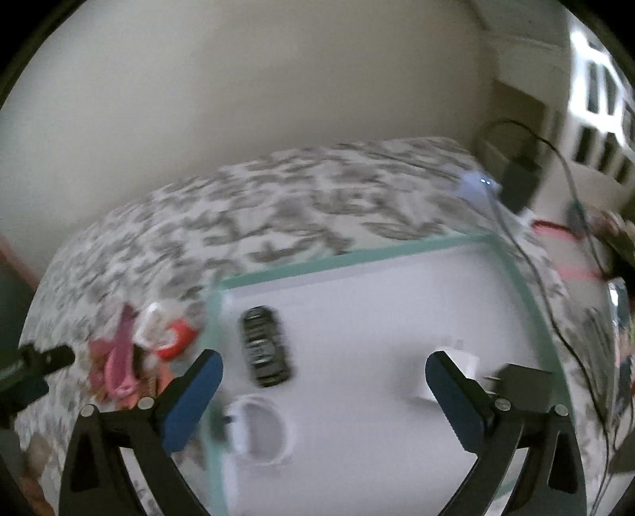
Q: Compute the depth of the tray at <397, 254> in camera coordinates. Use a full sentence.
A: The range from the camera to the tray at <397, 254> is 223 millimeters.
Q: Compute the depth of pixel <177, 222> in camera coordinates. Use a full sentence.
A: The range from the camera to pixel <177, 222> is 349 millimeters.
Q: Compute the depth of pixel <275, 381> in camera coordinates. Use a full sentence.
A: The range from the camera to pixel <275, 381> is 179 millimeters.
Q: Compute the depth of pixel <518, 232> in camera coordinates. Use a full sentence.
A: The range from the camera to pixel <518, 232> is 232 millimeters.
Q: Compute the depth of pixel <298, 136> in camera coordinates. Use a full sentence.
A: The range from the camera to pixel <298, 136> is 441 millimeters.
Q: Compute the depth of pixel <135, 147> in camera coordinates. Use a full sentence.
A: The range from the camera to pixel <135, 147> is 390 millimeters.
